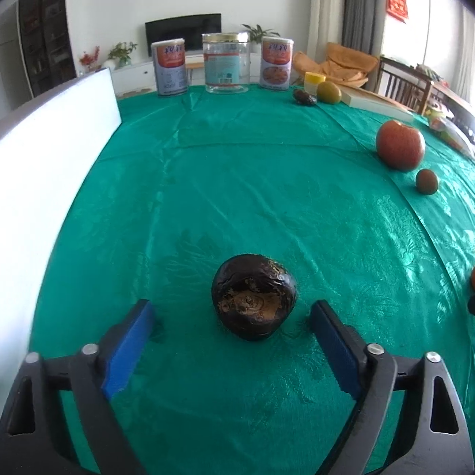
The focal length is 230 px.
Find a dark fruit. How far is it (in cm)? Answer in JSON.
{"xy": [253, 291], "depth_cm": 10.0}
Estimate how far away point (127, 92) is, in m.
2.23
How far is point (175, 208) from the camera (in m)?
0.17
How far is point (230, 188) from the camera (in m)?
0.18
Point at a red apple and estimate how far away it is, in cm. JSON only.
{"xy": [399, 142], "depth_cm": 18.6}
